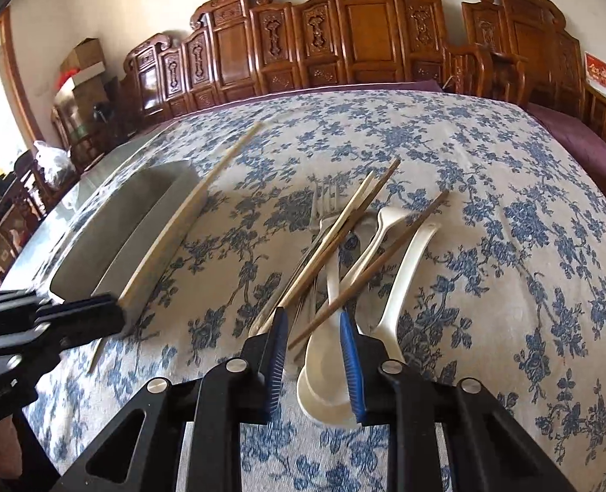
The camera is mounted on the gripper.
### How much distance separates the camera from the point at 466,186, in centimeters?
23.1 cm, roughly.

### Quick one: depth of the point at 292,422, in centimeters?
I'd estimate 12.4 cm.

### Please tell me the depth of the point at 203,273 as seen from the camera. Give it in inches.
I'd estimate 8.6 in.

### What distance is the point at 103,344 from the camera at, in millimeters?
The depth is 181 mm.

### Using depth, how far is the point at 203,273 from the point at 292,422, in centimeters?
Just about 14.6 cm.

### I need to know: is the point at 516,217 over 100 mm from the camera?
yes

